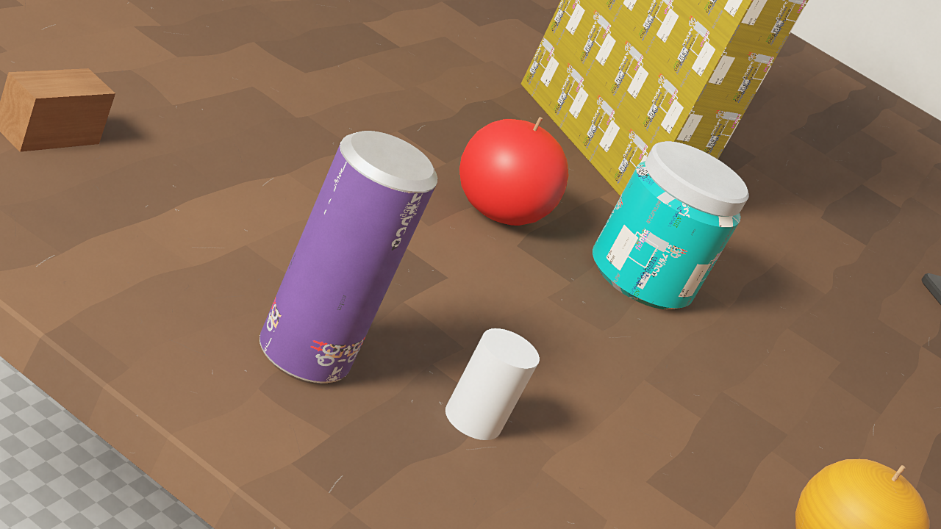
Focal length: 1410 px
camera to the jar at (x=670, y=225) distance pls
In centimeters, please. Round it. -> 97cm
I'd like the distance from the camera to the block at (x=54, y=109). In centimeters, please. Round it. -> 83cm
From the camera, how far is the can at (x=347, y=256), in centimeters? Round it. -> 72cm
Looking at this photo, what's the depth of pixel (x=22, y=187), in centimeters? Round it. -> 80cm
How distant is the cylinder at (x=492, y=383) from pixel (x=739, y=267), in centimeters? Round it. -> 42cm
